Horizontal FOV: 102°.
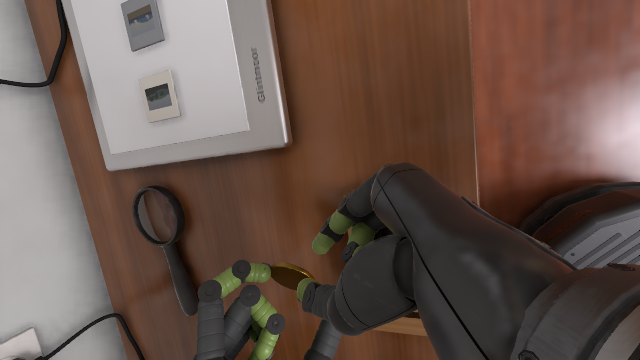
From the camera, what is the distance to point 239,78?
0.846 feet

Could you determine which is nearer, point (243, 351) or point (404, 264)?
point (404, 264)

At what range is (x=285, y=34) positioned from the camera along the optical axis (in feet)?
0.841

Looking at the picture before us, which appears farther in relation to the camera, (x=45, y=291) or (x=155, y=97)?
(x=45, y=291)

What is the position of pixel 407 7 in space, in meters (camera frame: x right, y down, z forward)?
(0.073, -0.144, 0.217)

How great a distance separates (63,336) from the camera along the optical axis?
1.310ft

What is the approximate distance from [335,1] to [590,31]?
3.075 ft

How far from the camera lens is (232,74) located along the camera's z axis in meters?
0.260

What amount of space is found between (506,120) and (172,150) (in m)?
0.955

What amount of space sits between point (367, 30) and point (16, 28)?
512mm

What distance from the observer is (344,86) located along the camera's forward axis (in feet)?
0.810

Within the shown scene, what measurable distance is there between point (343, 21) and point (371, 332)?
319 millimetres

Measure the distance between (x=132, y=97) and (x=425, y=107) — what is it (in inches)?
12.93

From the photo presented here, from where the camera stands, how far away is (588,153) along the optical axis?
787 mm

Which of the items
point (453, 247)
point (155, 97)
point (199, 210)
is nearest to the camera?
point (453, 247)

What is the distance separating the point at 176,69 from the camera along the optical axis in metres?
0.281

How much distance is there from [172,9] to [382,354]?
1.415 ft

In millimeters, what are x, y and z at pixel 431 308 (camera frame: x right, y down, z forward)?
(32, 37, 74)

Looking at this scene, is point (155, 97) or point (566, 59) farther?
point (566, 59)

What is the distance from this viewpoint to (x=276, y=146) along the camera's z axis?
26.1 centimetres

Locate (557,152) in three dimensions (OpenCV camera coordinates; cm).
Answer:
(74.1, -8.6, 81.1)

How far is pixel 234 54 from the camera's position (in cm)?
25.5

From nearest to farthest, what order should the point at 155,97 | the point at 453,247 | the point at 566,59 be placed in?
the point at 453,247
the point at 155,97
the point at 566,59
